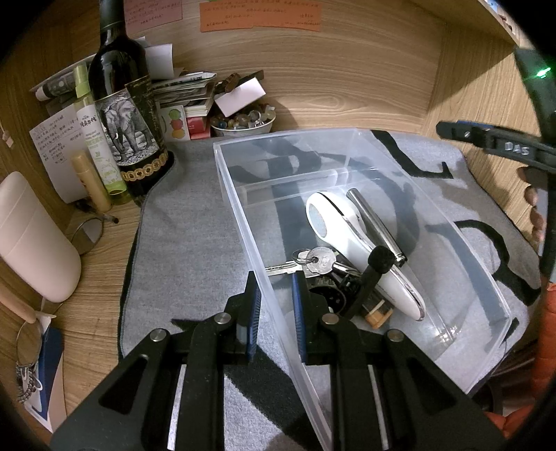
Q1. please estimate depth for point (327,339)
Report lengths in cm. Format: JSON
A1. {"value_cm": 7.1}

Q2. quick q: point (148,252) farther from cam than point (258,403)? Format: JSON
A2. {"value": true}

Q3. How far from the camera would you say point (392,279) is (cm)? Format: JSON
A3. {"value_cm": 14.4}

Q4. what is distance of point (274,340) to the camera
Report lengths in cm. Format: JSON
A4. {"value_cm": 14.7}

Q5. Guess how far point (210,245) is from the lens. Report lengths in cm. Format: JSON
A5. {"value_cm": 20.2}

